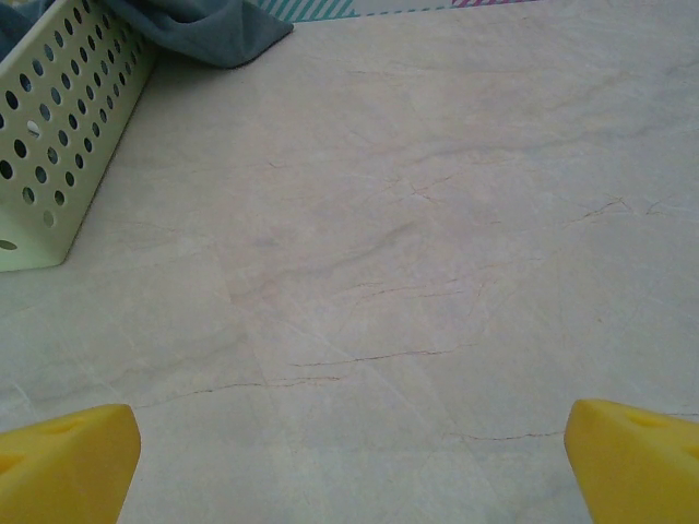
Question: How far do I shift left or right to line up with the cloth at pixel [224, 33]? A rough figure will do.
Answer: 9 centimeters to the left.

Question: Tool tip moves 20 centimeters along its heading. Still short of the cloth at pixel [224, 33] afterwards?
Answer: Yes.

Question: In the image seen by the wrist camera, must the arm shift upward or downward to aim at the cloth at pixel [224, 33]?
Answer: Up.

